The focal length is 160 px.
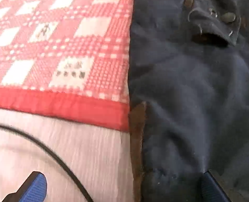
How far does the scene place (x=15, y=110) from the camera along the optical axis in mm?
133

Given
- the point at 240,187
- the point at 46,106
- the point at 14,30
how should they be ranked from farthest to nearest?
the point at 14,30
the point at 46,106
the point at 240,187

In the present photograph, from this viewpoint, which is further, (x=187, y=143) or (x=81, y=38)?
(x=81, y=38)

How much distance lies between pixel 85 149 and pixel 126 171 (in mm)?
34

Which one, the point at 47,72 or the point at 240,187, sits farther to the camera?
the point at 47,72

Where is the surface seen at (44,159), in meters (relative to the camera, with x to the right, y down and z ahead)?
(-0.062, 0.045, 0.113)

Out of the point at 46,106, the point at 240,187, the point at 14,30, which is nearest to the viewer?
the point at 240,187

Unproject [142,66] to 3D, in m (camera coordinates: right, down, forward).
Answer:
(0.014, -0.027, 0.130)

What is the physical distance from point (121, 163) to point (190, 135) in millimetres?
50

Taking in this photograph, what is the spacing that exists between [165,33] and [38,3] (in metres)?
0.211

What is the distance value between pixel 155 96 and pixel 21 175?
0.400 feet

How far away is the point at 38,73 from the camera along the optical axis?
0.477 feet

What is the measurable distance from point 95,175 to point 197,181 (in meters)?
0.069

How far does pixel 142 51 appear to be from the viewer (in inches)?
5.42

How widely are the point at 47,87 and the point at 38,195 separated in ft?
0.300

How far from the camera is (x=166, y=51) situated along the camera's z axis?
0.133m

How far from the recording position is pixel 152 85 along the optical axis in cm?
11.8

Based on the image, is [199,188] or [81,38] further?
[81,38]

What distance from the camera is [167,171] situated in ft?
0.304

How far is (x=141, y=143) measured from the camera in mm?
102

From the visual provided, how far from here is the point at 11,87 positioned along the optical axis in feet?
0.469

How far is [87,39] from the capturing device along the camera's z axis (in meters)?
0.159

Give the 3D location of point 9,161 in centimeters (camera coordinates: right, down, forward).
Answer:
(-10.0, 5.0, 11.2)
